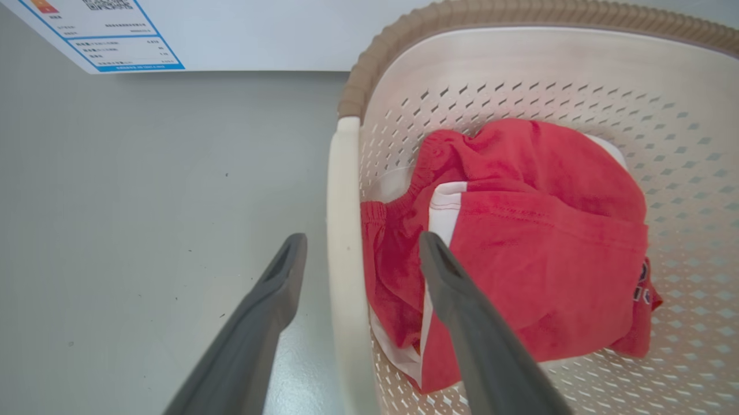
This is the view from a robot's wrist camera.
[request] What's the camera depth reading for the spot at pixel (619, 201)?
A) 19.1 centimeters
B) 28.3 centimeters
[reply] A
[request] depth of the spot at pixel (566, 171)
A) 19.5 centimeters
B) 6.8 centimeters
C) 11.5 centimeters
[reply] A
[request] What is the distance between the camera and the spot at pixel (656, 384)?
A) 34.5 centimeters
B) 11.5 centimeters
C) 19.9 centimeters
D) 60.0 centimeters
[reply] C
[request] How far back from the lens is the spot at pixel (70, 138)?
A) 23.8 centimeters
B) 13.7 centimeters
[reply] A
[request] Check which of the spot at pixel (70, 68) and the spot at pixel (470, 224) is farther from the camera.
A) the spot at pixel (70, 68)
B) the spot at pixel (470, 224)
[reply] A
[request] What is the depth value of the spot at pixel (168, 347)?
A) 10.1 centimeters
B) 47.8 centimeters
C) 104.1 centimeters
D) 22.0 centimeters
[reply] D
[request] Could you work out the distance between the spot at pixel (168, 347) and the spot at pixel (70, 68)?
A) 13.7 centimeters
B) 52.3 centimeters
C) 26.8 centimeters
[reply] C
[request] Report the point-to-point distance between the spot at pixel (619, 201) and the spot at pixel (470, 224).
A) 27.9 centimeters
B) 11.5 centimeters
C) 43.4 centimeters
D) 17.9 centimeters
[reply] B
